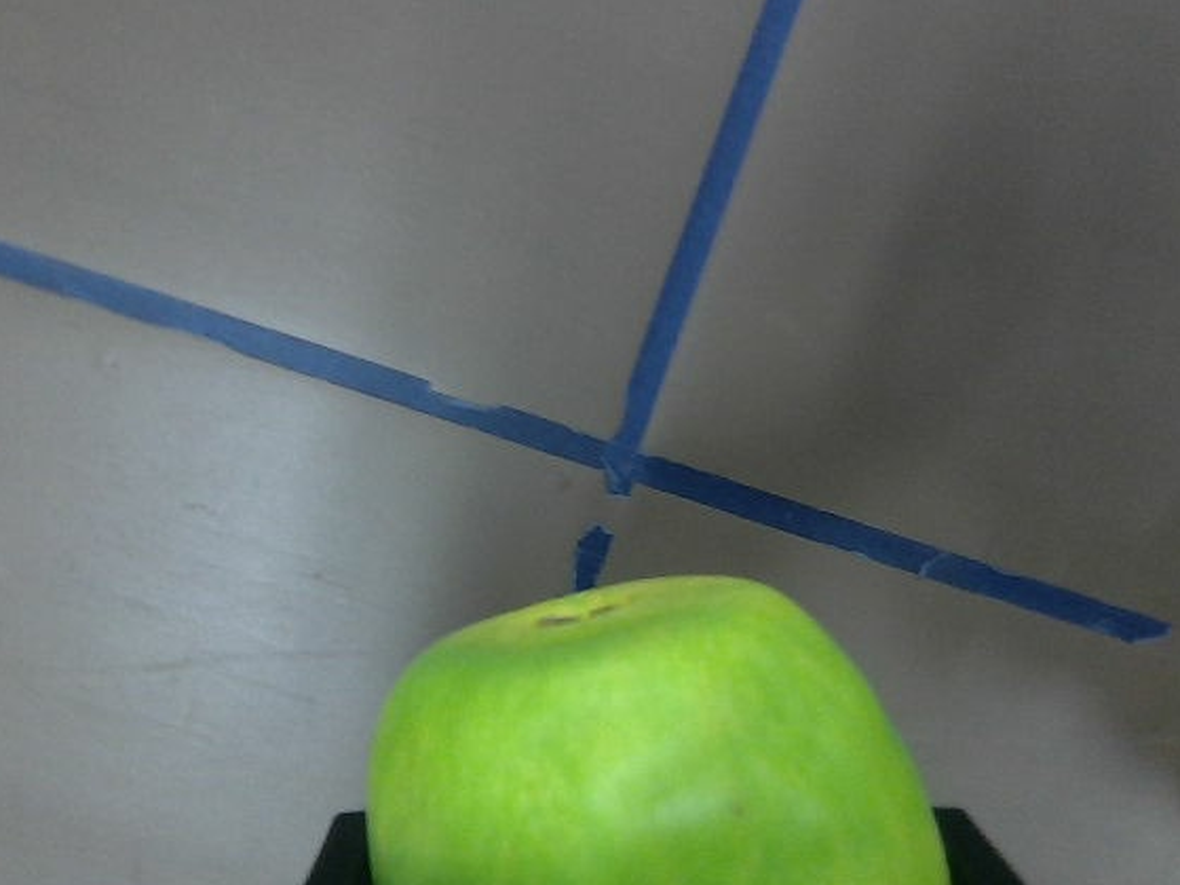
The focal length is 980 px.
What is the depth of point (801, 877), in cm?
11.8
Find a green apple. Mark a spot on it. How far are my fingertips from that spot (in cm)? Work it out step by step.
Where the fingertips would meet: at (645, 841), depth ≈ 16.0 cm
Green apple: at (644, 786), depth ≈ 12.0 cm
Ahead = object depth − fingertip depth = 12.0 − 16.0 = -4.0 cm
Right of the fingertips ≈ -0.3 cm
Down from the fingertips ≈ -2.1 cm
Straight-line distance = √(ahead² + right² + down²) = √((-4.0)² + (-0.3)² + (-2.1)²) = 4.5 cm
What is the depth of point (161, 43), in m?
0.276
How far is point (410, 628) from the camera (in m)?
0.308
